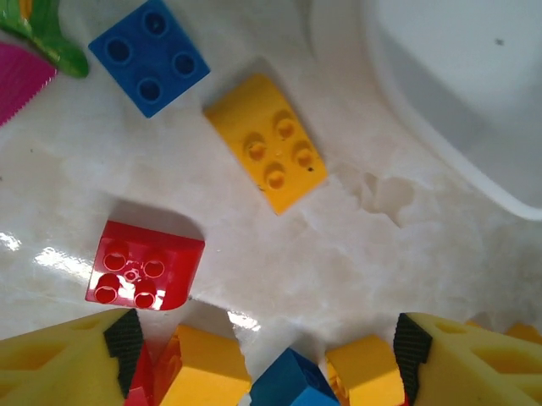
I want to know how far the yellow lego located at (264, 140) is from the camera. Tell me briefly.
14.7 centimetres, roughly.

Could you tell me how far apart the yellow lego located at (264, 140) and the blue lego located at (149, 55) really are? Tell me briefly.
About 5.6 centimetres, straight-line.

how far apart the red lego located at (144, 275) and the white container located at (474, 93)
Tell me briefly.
~20.4 centimetres

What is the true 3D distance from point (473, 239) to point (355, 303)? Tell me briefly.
Straight line: 9.8 centimetres.

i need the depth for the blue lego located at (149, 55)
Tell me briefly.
Maybe 12.1 centimetres.

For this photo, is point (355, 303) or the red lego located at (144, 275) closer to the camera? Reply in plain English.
The red lego located at (144, 275), by the look of it.

